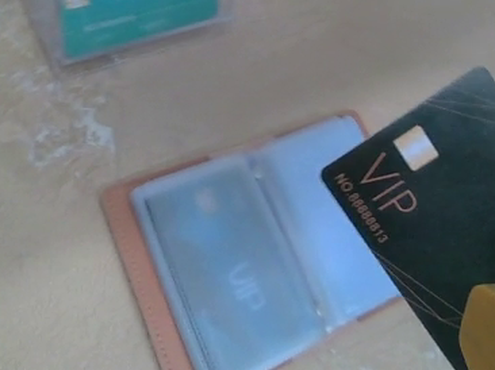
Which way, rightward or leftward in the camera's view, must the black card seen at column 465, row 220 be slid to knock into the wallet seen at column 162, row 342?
leftward
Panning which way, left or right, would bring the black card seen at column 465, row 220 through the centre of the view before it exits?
right
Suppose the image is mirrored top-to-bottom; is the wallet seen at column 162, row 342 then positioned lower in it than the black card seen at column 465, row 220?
no
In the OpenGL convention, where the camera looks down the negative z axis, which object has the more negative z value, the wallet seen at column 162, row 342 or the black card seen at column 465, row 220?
the wallet
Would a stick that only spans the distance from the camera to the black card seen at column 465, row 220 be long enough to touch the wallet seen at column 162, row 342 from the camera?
no
